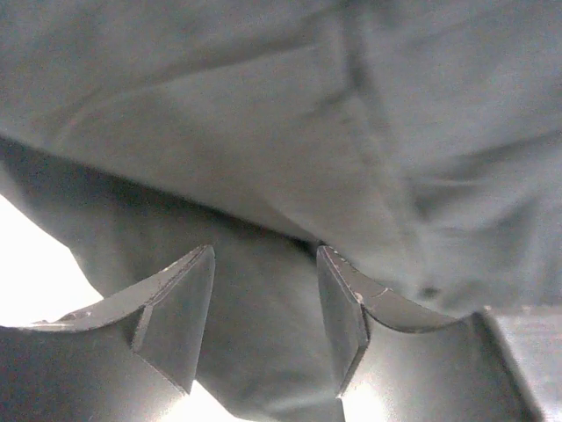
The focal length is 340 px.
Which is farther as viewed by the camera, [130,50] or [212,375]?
[212,375]

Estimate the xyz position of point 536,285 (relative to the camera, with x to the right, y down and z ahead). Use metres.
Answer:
(0.175, 0.048, 0.234)

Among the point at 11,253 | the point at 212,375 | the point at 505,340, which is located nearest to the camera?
the point at 505,340

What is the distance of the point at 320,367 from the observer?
0.225 m

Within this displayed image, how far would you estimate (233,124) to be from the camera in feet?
0.551

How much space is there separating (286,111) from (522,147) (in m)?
0.142

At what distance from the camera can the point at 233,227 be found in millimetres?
192

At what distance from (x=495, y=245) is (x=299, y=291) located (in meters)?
0.131

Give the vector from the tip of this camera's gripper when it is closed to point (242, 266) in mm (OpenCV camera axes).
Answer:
(-18, 13, 50)

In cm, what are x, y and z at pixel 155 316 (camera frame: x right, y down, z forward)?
(-3.0, 2.3, 7.9)

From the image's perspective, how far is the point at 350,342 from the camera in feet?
0.287

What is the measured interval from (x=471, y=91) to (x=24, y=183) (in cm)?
23.4

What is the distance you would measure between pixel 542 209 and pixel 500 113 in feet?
0.230

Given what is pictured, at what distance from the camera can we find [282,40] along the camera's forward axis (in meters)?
0.160

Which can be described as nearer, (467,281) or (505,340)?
(505,340)

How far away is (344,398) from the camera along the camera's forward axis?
0.096m

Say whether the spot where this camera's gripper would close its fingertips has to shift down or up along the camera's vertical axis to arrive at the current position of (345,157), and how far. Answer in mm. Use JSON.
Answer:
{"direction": "up", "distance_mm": 47}

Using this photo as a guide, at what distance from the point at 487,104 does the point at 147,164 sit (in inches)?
7.25

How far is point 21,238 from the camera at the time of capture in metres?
0.176

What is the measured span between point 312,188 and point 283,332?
0.308 feet

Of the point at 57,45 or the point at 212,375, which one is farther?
the point at 212,375

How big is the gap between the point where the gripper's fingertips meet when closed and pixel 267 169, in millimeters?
49

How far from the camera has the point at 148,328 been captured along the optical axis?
75mm

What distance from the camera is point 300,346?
0.220 m

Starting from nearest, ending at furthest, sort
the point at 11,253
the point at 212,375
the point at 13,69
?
the point at 13,69 → the point at 11,253 → the point at 212,375

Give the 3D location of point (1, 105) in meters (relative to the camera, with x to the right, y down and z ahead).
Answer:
(-0.124, -0.048, 0.149)

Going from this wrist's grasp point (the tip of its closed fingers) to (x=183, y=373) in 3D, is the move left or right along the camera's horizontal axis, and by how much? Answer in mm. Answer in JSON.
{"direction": "left", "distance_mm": 24}
